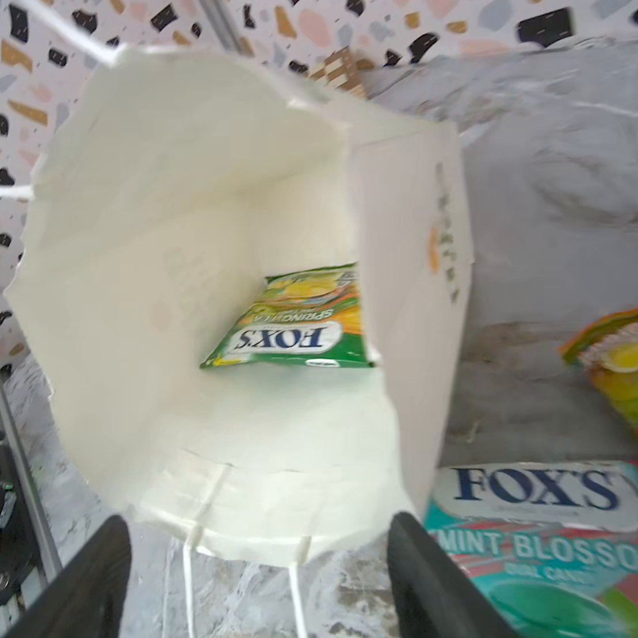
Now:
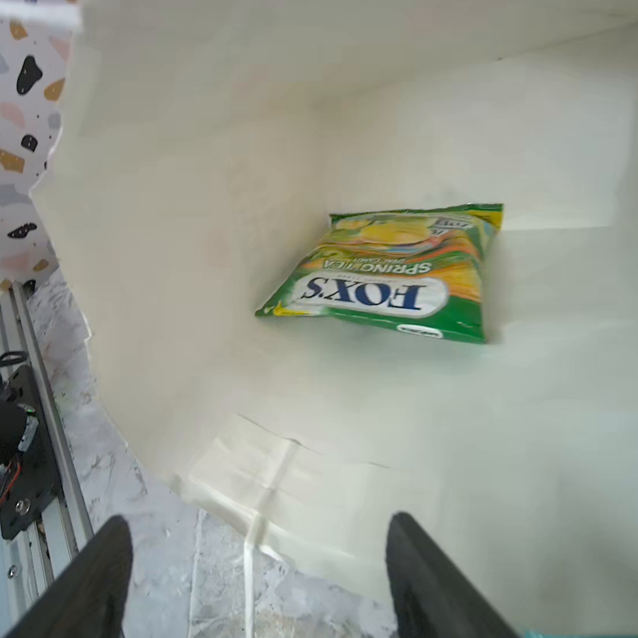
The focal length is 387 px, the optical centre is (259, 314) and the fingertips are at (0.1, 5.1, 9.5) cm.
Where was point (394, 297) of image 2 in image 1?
[303, 339]
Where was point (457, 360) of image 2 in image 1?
[348, 382]
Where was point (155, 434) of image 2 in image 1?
[112, 472]
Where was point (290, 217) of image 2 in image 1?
[226, 284]
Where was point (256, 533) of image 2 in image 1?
[193, 538]
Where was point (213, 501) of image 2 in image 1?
[160, 519]
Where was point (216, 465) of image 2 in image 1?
[163, 491]
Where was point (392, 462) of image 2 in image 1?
[300, 467]
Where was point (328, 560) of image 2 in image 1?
[248, 547]
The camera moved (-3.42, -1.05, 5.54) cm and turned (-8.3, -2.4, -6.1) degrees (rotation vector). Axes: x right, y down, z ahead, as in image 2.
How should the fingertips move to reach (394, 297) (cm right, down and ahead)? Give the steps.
In image 1: (303, 339)
Lens distortion: small
With the camera's turn undone = (303, 339) rotated by (8.3, 2.4, 6.1) degrees = (320, 288)
Disparity in x = 320 − 394 = -74 px
Pixels from centre = 320 − 259 = 61 px
Depth = (focal length × move right − pixels from centre × move ahead) ÷ disparity = (387 × (-3.42) − 61 × 5.54) ÷ (-74) = (-1323.54 − 337.94) ÷ (-74) = -1661.48 ÷ (-74) = 22.5 cm
Right of the camera = (x − centre x) × depth ÷ focal length = (394 − 259) × 22.5 ÷ 387 = 7.8 cm
Down from the camera = (y − centre y) × depth ÷ focal length = (297 − 314) × 22.5 ÷ 387 = -1.0 cm
From the fingertips = (right, down, depth) − fingertips = (7.8, -1.0, 22.5) − (0.1, 5.1, 9.5) = (7.7, -6.1, 13.0) cm
Between the fingers? no
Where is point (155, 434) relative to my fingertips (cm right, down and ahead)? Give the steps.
In image 1: (112, 472)
Lens distortion: small, but non-square pixels can throw off triangulation
Depth ≈ 18.6 cm
Right of the camera ≈ -5.0 cm
Down from the camera ≈ 5.4 cm
From the fingertips = (right, down, depth) − fingertips = (-5.0, 5.4, 18.6) − (0.1, 5.1, 9.5) = (-5.1, 0.3, 9.1) cm
Between the fingers? no
